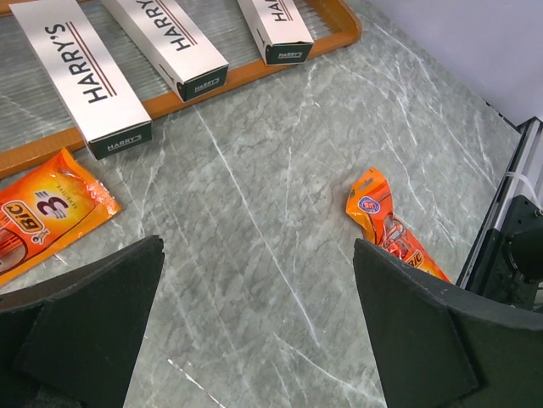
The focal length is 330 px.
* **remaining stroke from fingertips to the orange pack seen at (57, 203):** 10 cm
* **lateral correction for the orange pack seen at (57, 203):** Left
